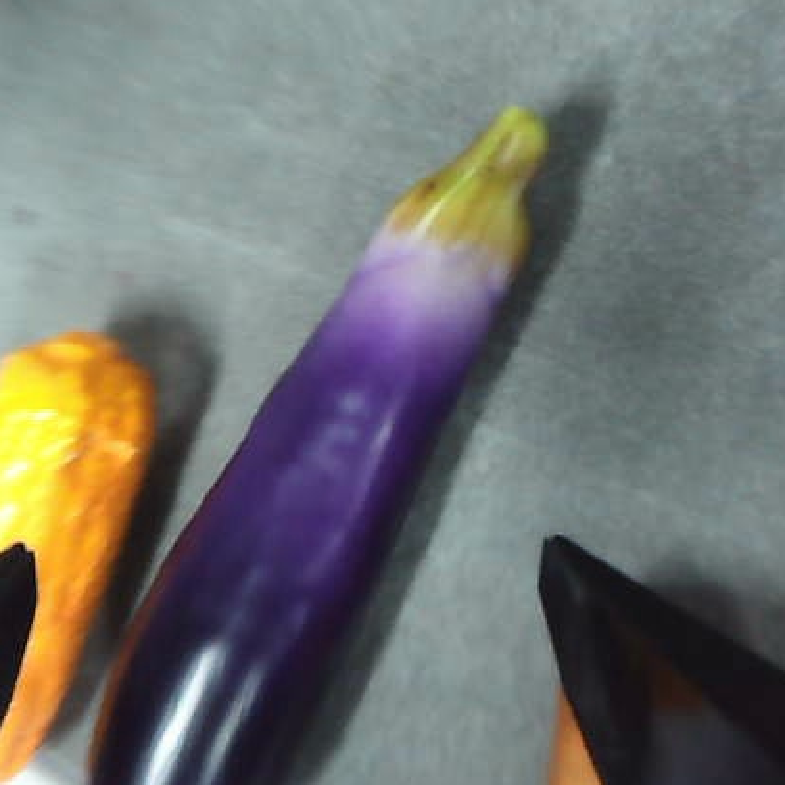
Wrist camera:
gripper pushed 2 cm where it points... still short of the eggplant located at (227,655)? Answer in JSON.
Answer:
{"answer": true}
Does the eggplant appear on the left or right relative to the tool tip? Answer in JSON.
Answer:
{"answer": "left"}
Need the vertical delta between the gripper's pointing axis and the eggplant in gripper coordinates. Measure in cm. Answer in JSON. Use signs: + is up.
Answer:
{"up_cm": -5.9}
